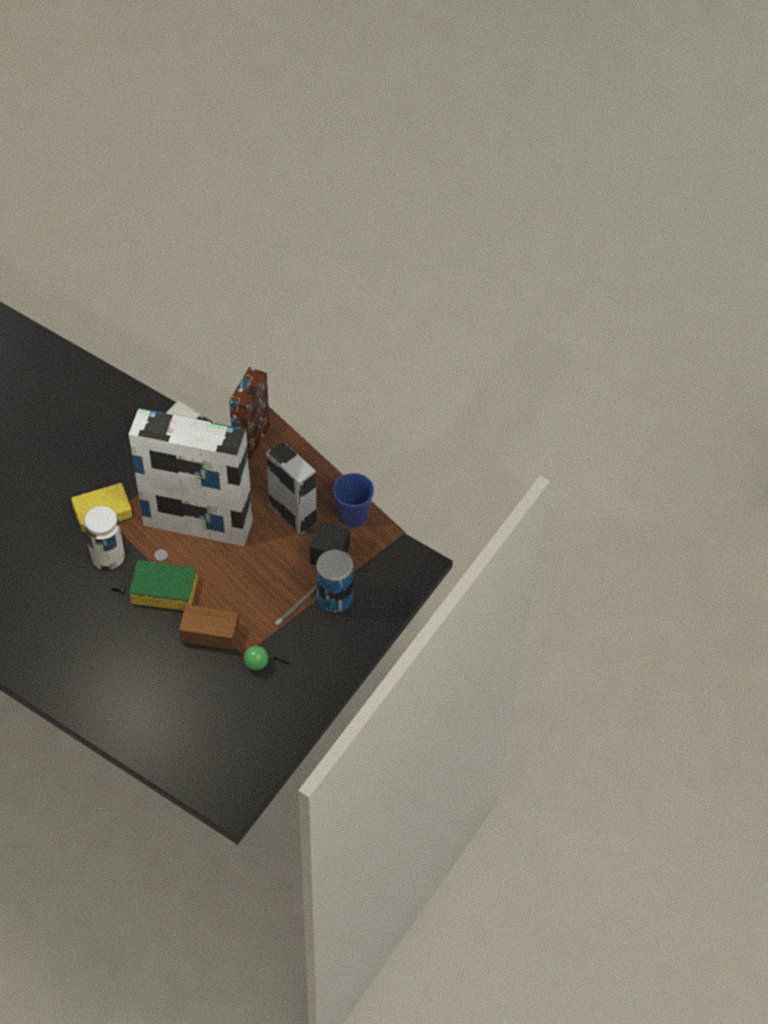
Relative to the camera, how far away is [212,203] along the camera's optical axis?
17.273 feet

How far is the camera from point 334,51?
18.409ft

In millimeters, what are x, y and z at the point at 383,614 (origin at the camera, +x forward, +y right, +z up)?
(3493, -1, -191)

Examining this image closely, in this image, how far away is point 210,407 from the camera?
487.2cm

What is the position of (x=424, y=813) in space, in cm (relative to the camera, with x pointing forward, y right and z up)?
(364.2, 7.9, -58.5)

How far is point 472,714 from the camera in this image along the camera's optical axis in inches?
140.76

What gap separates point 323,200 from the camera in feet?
17.319

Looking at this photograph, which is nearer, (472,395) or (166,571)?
(166,571)

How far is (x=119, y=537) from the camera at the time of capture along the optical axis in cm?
347.6

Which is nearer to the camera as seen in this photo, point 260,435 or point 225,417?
point 260,435

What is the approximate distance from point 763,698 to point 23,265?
229.3cm

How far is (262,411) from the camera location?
143.37 inches

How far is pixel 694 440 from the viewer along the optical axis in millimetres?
4843

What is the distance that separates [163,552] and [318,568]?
0.336 m

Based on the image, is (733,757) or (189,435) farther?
(733,757)

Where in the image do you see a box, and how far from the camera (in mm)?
(251, 407), 3563 mm

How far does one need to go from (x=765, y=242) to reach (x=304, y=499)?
2.231 metres

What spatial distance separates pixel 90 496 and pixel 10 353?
0.425 m
